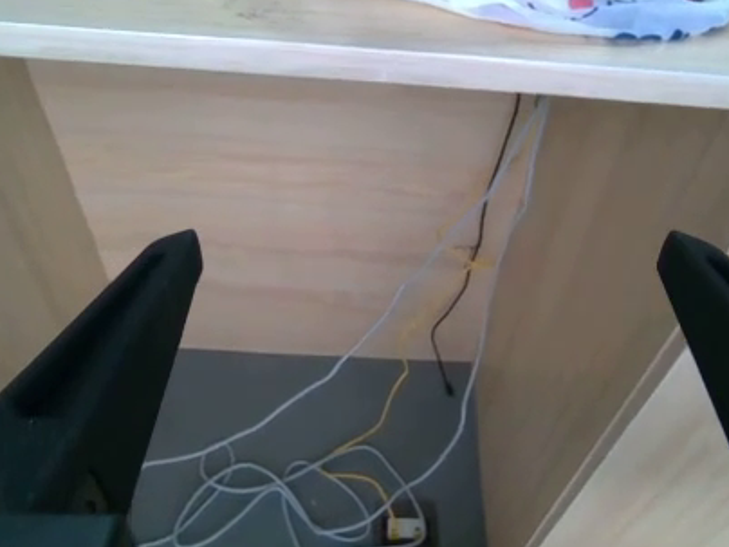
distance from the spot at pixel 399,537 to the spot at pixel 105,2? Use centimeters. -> 97.0cm
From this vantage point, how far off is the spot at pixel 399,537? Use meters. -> 1.045m
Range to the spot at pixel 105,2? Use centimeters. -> 31.9cm
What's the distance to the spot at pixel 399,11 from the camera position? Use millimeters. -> 338mm
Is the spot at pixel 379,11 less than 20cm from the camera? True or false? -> false
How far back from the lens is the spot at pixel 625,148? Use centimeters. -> 57.5cm
